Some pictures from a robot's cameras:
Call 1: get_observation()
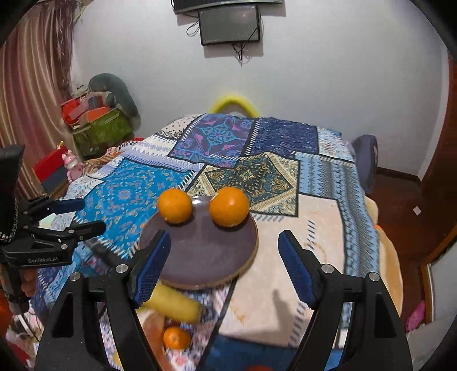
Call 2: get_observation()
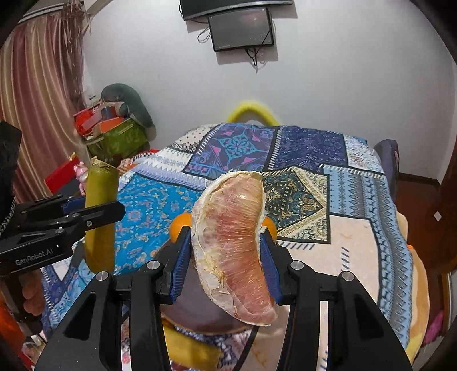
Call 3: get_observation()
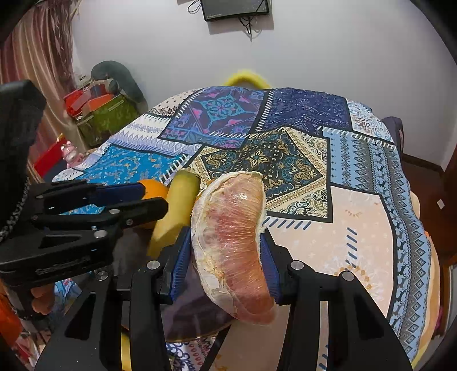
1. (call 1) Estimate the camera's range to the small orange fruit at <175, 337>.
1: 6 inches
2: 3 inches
1
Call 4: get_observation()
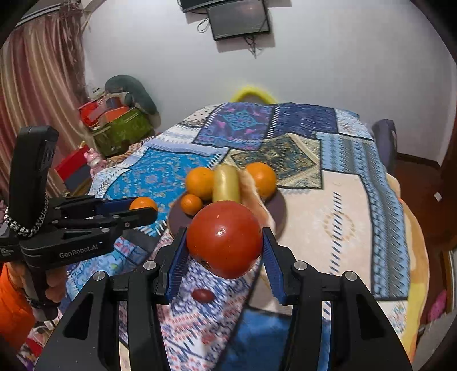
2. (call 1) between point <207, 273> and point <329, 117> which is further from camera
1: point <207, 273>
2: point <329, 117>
2
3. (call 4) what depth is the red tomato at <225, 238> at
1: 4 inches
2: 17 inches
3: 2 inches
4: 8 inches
1
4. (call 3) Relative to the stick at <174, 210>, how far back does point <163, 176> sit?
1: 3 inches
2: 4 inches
2
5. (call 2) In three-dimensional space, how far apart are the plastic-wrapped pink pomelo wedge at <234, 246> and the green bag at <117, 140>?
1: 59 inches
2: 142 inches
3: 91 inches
1
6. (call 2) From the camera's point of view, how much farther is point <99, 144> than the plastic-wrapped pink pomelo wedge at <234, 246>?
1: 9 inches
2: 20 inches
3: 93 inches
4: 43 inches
4
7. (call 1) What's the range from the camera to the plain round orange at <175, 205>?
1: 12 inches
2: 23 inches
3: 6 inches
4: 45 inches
1
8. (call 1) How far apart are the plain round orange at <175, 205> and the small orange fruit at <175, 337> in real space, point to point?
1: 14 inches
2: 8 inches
2
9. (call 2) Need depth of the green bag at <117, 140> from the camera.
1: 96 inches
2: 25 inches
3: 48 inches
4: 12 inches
3
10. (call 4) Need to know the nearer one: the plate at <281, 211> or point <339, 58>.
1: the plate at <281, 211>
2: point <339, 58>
1
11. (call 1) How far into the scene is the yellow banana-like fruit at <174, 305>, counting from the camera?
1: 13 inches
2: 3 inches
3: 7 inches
3
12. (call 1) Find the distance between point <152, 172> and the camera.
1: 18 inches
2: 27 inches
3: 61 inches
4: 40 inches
1
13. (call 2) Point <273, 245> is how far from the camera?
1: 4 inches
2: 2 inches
1
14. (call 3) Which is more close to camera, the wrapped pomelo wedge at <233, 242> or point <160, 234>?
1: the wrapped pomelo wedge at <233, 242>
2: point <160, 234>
1
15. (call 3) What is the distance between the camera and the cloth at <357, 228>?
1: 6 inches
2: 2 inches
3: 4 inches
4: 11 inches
1
